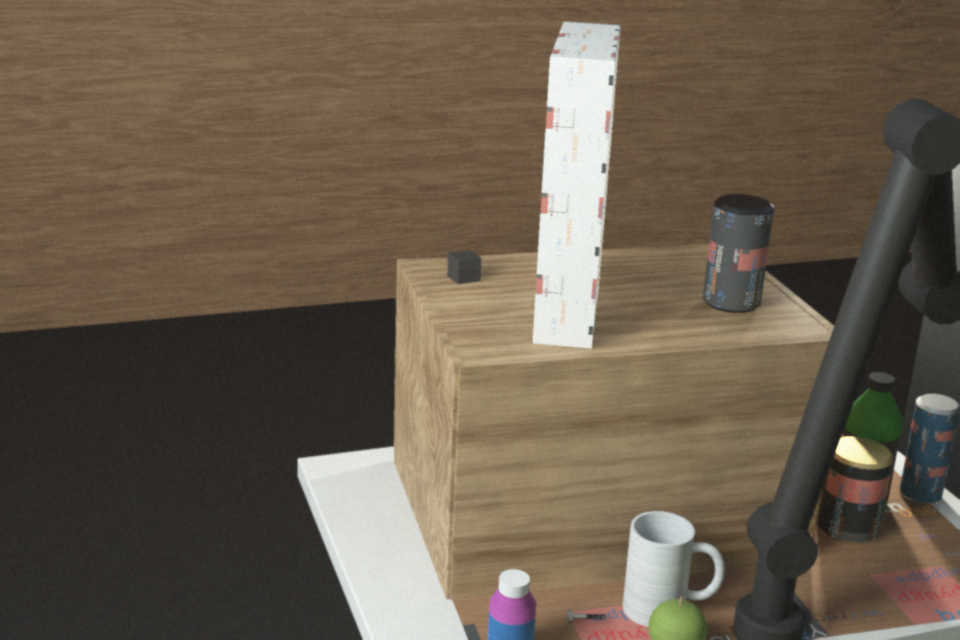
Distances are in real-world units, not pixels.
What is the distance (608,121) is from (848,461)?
0.53 metres

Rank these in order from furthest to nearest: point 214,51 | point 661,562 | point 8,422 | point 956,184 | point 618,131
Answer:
point 618,131
point 214,51
point 8,422
point 956,184
point 661,562

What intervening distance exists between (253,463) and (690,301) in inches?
62.90

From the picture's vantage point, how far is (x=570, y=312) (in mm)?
1339

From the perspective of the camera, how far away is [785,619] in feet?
4.41

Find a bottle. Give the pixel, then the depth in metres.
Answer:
(512,608), 1.280 metres

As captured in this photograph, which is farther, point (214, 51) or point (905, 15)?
point (905, 15)

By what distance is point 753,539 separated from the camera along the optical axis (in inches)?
52.43

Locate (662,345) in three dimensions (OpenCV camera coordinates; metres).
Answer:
(0.193, 0.027, 1.368)

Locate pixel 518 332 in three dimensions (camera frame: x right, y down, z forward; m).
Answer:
(0.041, 0.013, 1.384)

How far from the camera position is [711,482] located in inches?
56.45

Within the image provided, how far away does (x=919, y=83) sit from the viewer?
4.06 m

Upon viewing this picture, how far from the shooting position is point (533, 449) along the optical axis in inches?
53.50

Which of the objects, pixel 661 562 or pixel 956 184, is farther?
pixel 956 184

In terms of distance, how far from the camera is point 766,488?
1.46 meters

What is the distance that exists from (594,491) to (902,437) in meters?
0.82

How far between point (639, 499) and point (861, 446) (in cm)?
30.9

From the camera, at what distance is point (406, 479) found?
5.255ft
